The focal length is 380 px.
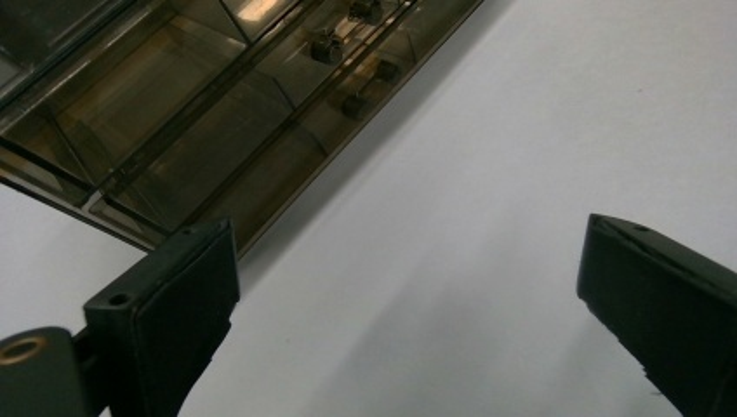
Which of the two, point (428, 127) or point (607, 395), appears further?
point (428, 127)

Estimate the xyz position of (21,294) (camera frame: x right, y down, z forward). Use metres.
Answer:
(-0.205, 0.051, 0.221)

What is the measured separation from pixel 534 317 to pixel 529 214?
4.0cm

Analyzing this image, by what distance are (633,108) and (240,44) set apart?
159 millimetres

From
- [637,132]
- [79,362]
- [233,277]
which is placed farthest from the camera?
[637,132]

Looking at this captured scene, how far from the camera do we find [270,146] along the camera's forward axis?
0.531 feet

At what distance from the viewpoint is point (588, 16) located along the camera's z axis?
0.189 m

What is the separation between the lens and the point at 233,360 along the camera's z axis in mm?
159

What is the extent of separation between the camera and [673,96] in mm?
154

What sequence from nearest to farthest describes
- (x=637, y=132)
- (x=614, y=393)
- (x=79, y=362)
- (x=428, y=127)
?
(x=79, y=362) < (x=614, y=393) < (x=637, y=132) < (x=428, y=127)

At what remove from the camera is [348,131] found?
7.52 inches

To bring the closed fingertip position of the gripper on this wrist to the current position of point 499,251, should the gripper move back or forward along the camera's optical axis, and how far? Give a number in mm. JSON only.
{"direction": "forward", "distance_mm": 33}

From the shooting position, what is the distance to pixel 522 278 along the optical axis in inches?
5.46

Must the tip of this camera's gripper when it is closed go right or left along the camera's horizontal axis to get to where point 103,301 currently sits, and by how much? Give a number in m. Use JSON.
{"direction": "left", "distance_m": 0.050}

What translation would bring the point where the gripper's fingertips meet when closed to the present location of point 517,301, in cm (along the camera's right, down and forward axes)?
(4.4, 2.6, 2.2)

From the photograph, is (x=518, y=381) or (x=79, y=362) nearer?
(x=79, y=362)

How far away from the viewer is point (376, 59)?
181 millimetres

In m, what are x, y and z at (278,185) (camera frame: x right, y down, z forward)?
(-0.042, -0.011, 0.176)

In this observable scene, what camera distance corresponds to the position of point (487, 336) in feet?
0.437

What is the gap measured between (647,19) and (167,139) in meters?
0.217

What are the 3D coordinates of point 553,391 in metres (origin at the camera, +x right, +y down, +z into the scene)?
(0.059, 0.058, 0.119)

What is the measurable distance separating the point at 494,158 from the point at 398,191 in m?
0.045

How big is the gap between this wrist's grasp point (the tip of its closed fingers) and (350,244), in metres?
0.058

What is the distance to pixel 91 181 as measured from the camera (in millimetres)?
119

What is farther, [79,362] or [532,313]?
[532,313]

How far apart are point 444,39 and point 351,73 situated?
0.226 ft

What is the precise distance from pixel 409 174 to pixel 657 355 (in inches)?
4.70
